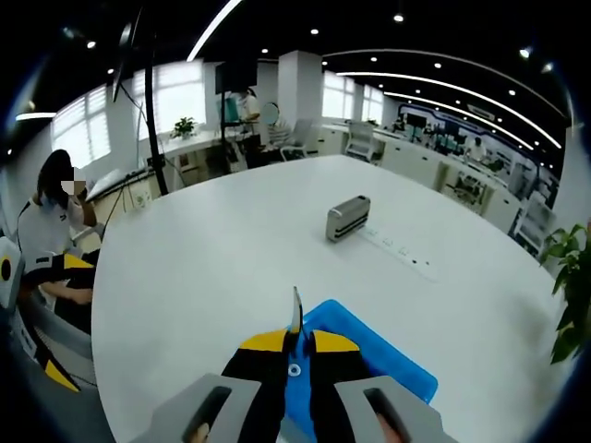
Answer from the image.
> depth of the surface at 341,94
4.63 meters
> the surface at 459,184 further than 2 meters from cam
yep
> So which is further, the surface at 157,118 or the surface at 193,112?
the surface at 193,112
> Need depth of the surface at 389,354 from the camera.
0.16 meters
> how far away is the surface at 389,354 from the surface at 459,184
4.44 meters
> Tell me how far into the scene the surface at 178,254 sits, measured from the camera.
0.33 meters
